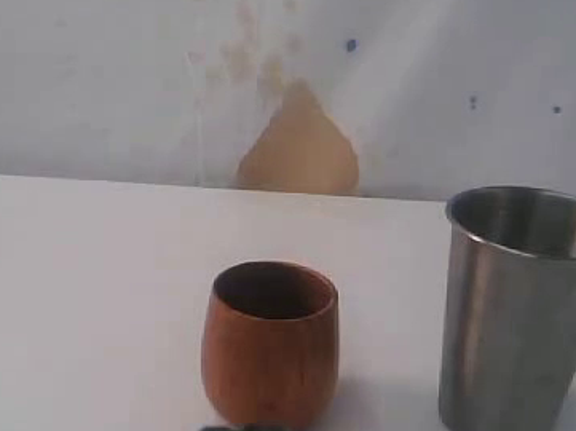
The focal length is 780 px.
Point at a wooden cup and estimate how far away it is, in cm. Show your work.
Location: (272, 345)
Edges: (204, 338), (338, 351)
Size in the image = sqrt((338 - 204)^2 + (351 - 338)^2) = 135 px
Physical size: about 6.9 cm
Depth = focal length * physical size / size in the image = 780 * 6.9 / 135 = 39.9 cm
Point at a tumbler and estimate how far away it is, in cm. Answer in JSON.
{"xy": [527, 316], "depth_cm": 35.3}
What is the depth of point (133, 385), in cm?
44.6
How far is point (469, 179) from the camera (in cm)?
70.4
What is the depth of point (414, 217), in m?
0.685
